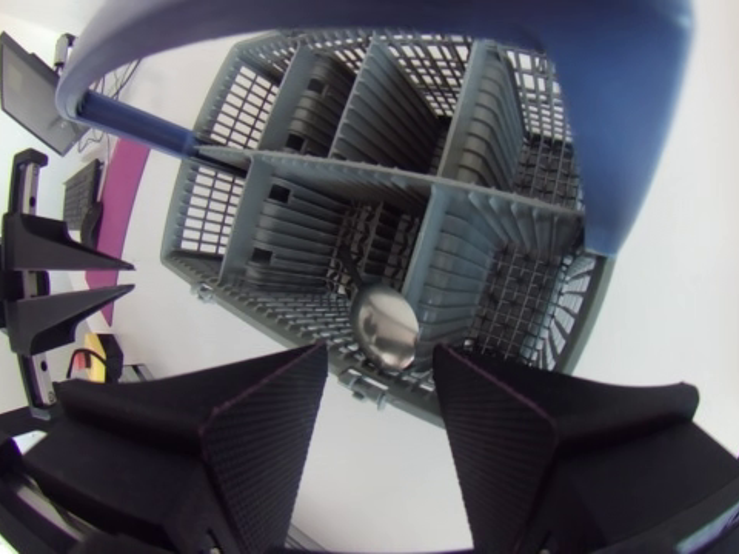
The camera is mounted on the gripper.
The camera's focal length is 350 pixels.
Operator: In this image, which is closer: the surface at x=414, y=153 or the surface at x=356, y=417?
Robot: the surface at x=414, y=153
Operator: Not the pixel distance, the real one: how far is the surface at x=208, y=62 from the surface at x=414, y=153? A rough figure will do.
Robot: 427mm
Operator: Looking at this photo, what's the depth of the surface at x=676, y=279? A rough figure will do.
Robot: 151mm
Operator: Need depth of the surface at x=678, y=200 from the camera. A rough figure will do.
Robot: 150mm
